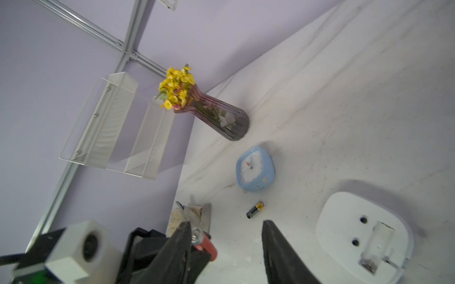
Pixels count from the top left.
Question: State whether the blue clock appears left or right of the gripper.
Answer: right

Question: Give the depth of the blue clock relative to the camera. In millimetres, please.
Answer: 386

